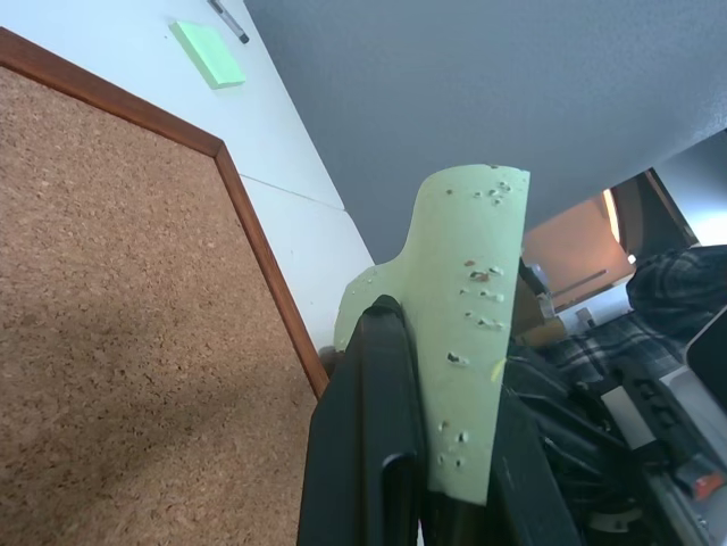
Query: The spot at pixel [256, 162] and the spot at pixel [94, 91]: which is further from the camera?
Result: the spot at pixel [256, 162]
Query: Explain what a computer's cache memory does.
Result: It keeps frequently used data close to the processor so that it can be accessed faster.
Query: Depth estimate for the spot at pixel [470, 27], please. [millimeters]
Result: around 612 millimeters
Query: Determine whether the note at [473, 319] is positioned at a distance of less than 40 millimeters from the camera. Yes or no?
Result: no
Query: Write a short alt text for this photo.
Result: A black gripper holds a pale green piece dotted with small holes beside a wood-framed cork board.
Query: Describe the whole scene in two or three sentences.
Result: A tilted view shows a cork board with a brown wooden frame lying on a white surface, next to a grey wall. Black gripper jaws hold a thin, pale green piece with small holes in it. Dark plaid fabric and other equipment are visible in the background on the right.
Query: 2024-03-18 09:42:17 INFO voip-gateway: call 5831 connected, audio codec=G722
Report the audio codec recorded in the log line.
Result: G722
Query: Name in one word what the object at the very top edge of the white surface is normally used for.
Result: Writing
